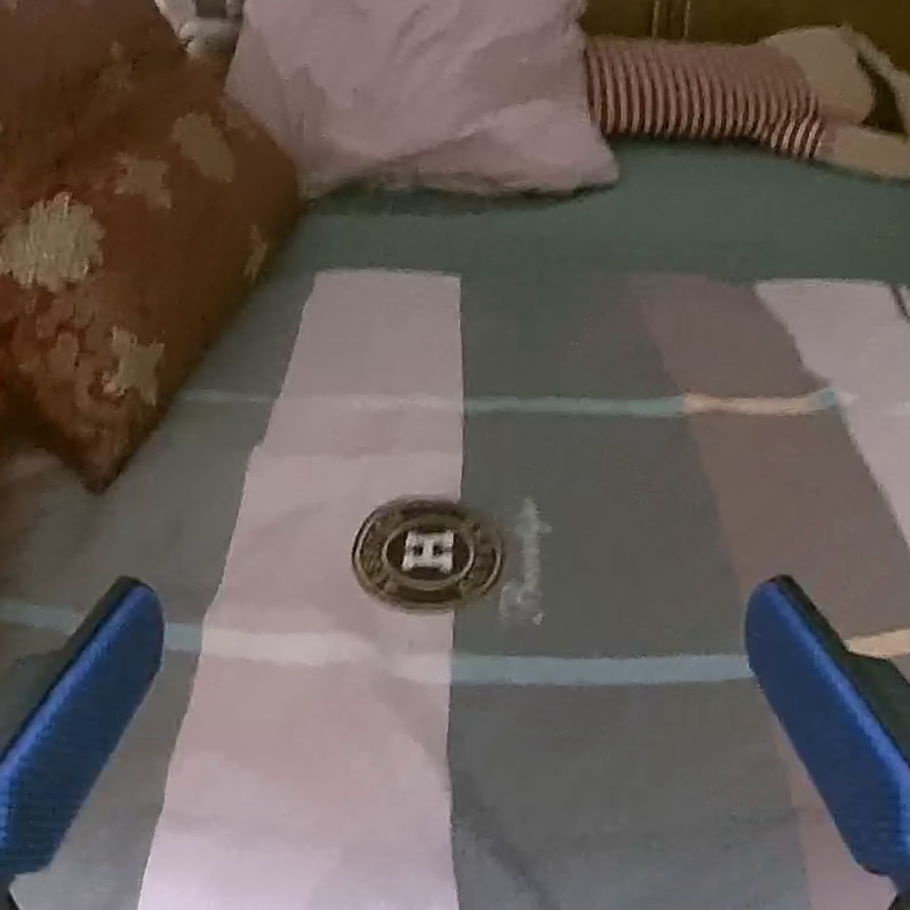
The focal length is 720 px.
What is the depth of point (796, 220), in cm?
76.0
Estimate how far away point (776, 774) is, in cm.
26.4
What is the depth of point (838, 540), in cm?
37.6
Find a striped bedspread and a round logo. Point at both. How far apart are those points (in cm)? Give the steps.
Striped bedspread: at (522, 844), depth ≈ 24.9 cm
Round logo: at (424, 551), depth ≈ 38.4 cm
Gap across the image ≈ 10.7 cm
Depth gap = 38.4 - 24.9 = 13.5 cm
Straight-line distance = √(gap across the image² + depth gap²) = √(10.7² + 13.5²) = 17.2 cm
